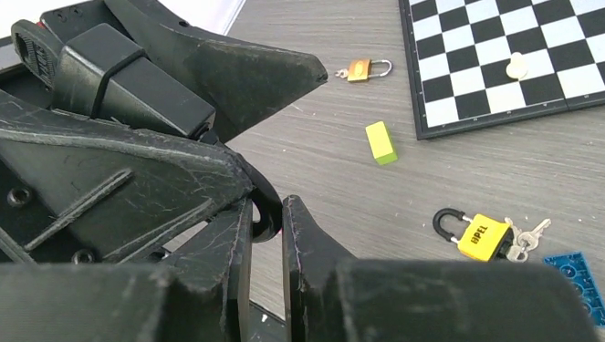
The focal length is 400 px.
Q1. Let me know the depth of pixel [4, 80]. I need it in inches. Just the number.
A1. 5.8

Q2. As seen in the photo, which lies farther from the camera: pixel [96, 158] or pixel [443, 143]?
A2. pixel [443, 143]

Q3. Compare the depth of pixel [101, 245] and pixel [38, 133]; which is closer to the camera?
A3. pixel [38, 133]

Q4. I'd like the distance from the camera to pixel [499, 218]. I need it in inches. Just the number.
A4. 17.4

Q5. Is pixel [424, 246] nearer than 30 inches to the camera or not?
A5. Yes.

